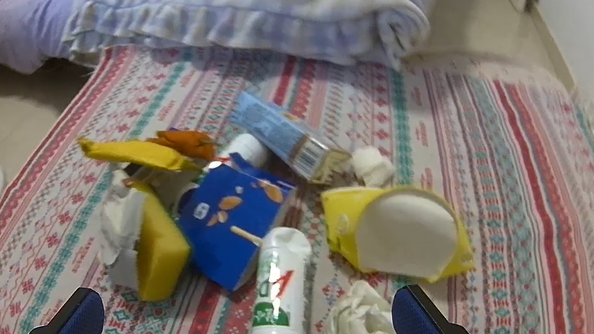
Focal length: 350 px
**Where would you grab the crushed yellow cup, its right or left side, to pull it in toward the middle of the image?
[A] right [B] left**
[B] left

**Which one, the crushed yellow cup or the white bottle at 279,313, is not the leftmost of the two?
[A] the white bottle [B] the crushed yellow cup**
[B] the crushed yellow cup

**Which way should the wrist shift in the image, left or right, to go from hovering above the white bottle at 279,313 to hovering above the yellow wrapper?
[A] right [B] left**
[B] left

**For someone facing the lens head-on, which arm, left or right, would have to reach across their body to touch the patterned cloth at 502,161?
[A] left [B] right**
[B] right

